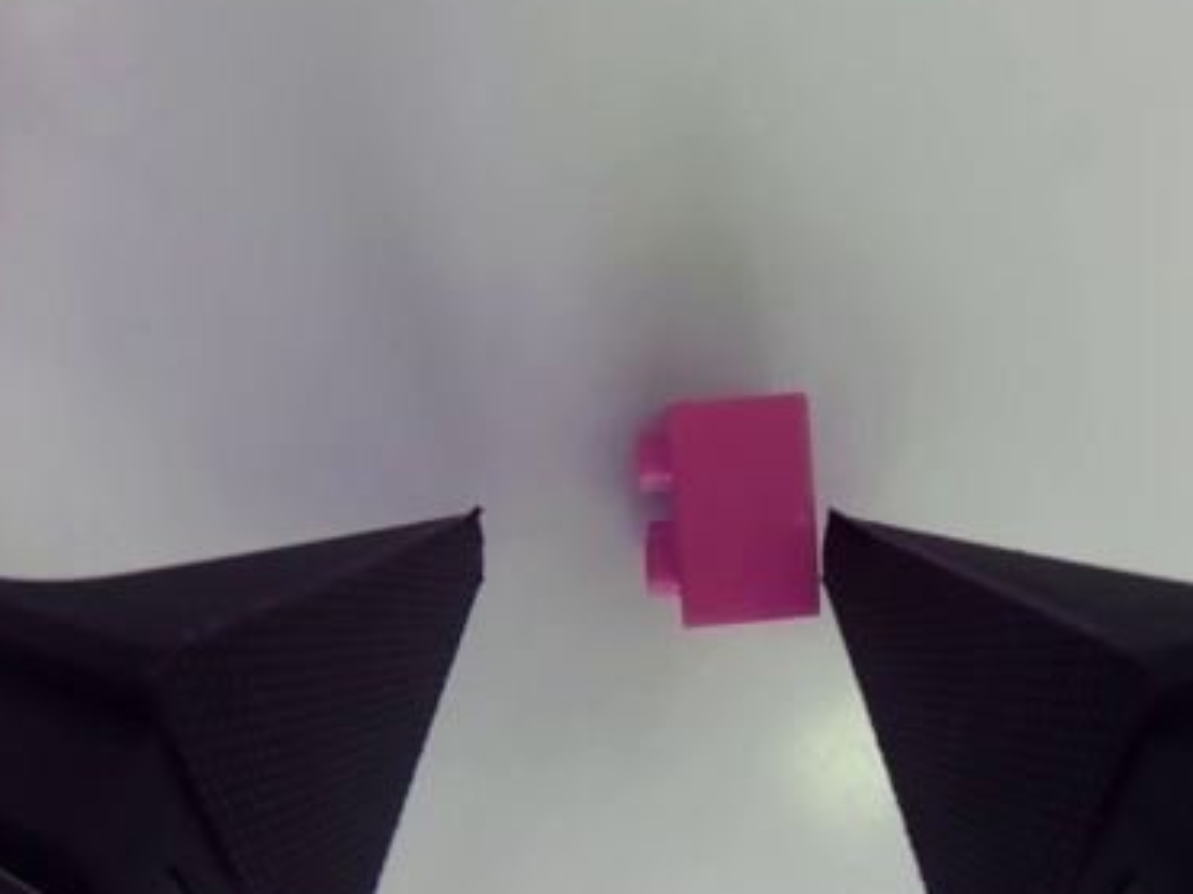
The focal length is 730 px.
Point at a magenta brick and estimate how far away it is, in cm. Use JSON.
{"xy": [731, 509], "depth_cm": 9.9}
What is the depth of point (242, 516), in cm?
12.5
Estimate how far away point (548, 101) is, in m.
0.134
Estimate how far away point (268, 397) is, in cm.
12.8
